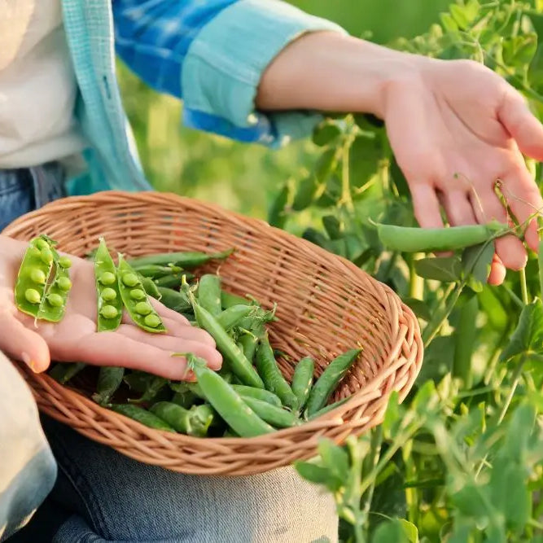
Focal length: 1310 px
> What's the grasp width for the pea pod in hand seen at <107, 291>, in mm? No need to be exact.
Approximately 14 mm.
> Tell me how far it is between the pea pod seen at <438, 237> and the pea pod in hand seen at <107, 291>. Measure in mm. No need to be exact.
My estimate is 214 mm.
> please estimate depth for the pea pod seen at <438, 237>
Measure in mm. No need to be exact.
It's 843 mm away.
> If you measured the pea pod seen at <438, 237> with a tape, what would you get along its longest side, in mm? No need to be exact.
Best guess, 83 mm.
